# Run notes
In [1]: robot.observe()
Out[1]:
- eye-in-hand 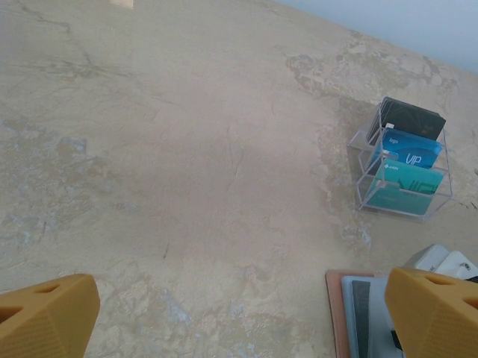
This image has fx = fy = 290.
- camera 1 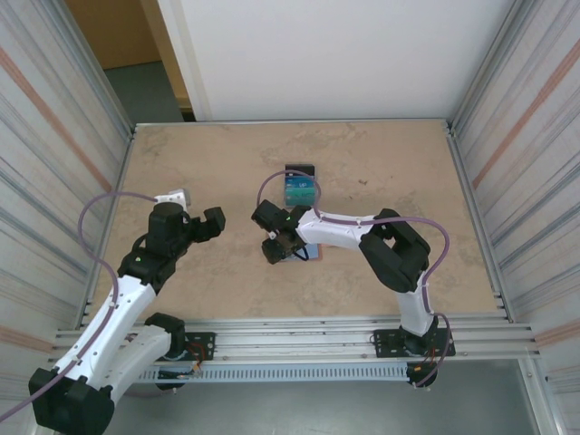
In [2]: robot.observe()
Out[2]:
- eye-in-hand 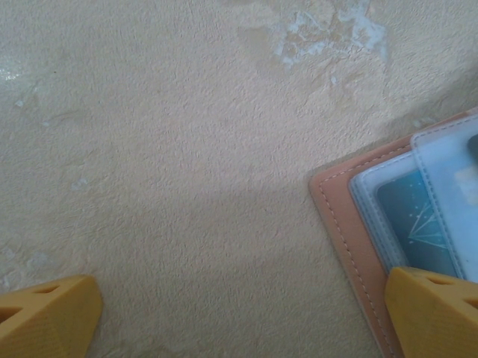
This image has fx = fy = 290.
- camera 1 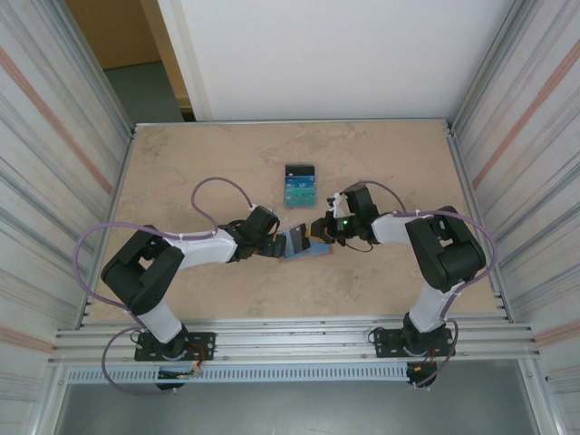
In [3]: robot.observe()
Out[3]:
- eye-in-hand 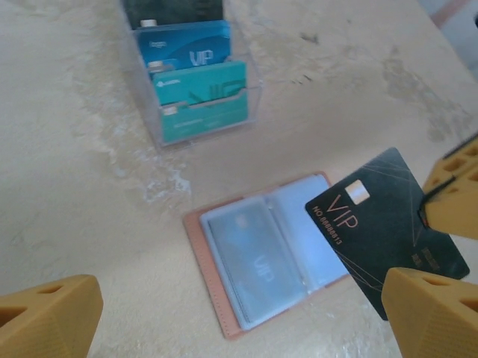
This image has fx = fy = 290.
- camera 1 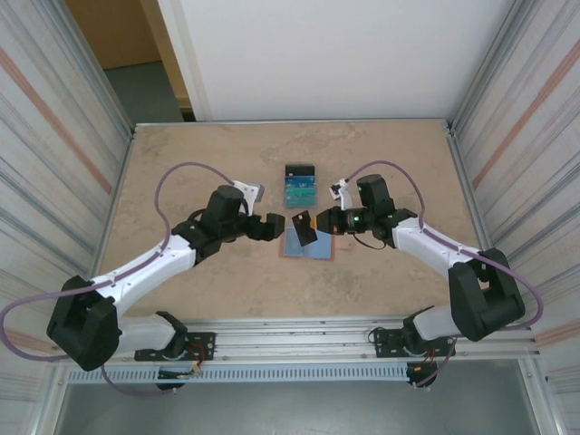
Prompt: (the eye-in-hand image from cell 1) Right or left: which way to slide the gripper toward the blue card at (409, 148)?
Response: right

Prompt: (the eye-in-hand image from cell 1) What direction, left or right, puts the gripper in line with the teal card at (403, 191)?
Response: right

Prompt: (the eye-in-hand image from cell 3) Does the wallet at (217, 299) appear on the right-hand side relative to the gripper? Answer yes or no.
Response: no

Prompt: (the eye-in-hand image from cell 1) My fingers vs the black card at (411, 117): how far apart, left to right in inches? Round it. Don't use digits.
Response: right eight inches

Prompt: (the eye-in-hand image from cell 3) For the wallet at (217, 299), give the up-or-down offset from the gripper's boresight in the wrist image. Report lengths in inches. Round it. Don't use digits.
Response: down five inches

